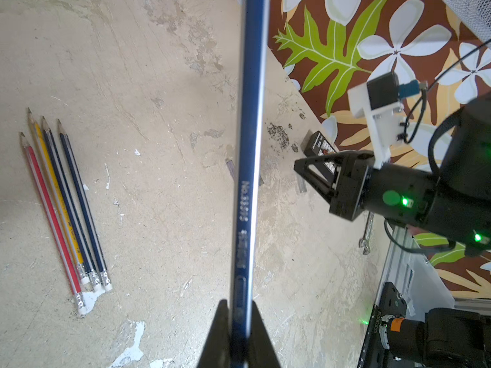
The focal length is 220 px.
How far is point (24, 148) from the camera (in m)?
0.225
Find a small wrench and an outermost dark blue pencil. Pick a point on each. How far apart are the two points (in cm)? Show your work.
Small wrench: pixel (363, 243), depth ≈ 47.8 cm
Outermost dark blue pencil: pixel (101, 265), depth ≈ 22.6 cm
Gap in the image plane ≈ 42.2 cm
Depth gap = 47.8 - 22.6 = 25.2 cm
Distance = √(gap in the image plane² + depth gap²) = √(42.2² + 25.2²) = 49.2 cm
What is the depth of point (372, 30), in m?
0.441
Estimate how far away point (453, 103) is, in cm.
42.0
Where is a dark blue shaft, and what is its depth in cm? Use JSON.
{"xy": [245, 175], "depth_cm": 6.1}
